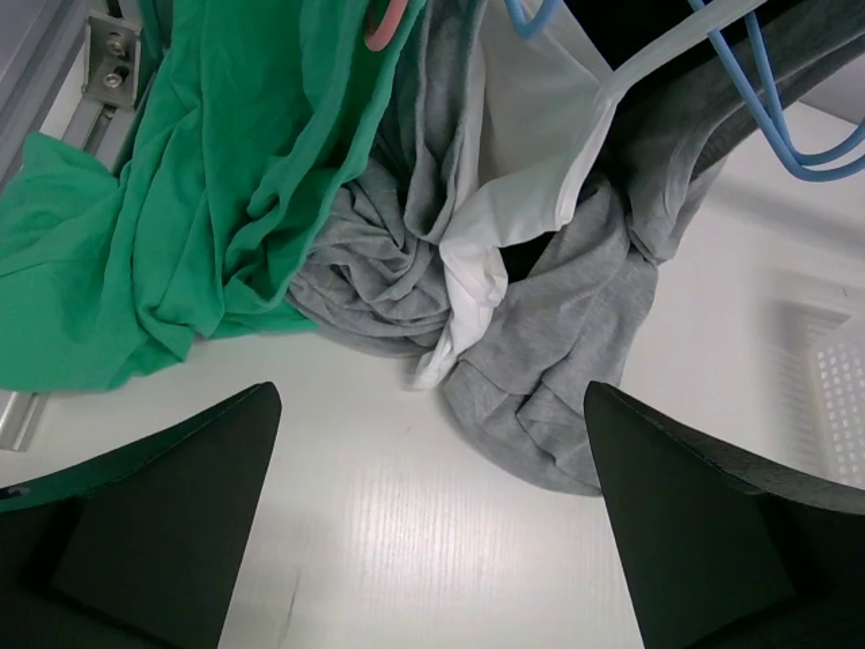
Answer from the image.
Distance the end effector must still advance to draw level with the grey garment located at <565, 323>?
Approx. 180mm.

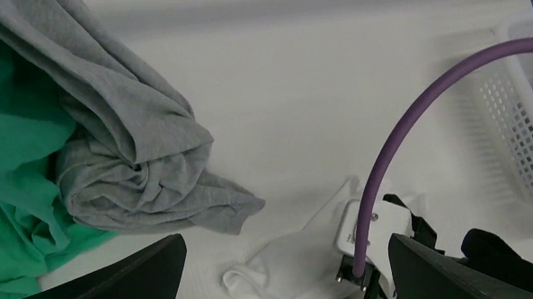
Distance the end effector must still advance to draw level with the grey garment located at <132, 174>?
Approx. 141mm.

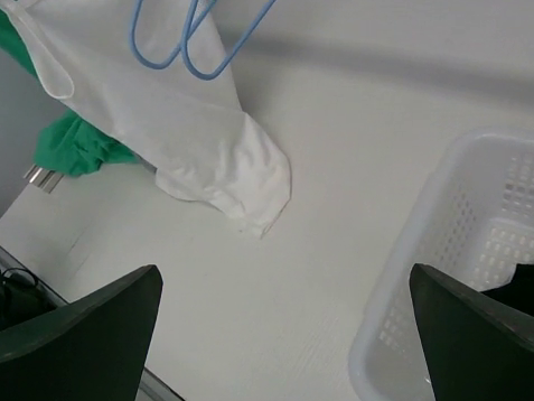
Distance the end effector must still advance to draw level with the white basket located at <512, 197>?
Approx. 208mm.

